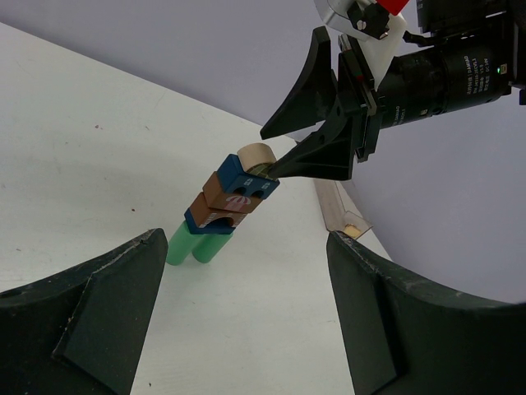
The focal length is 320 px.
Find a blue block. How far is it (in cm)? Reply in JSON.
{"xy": [236, 181], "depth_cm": 32.2}
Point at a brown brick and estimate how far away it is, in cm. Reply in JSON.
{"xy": [231, 202], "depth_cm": 35.0}
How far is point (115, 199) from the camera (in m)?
0.418
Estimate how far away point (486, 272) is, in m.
0.710
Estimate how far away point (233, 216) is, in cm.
37.7
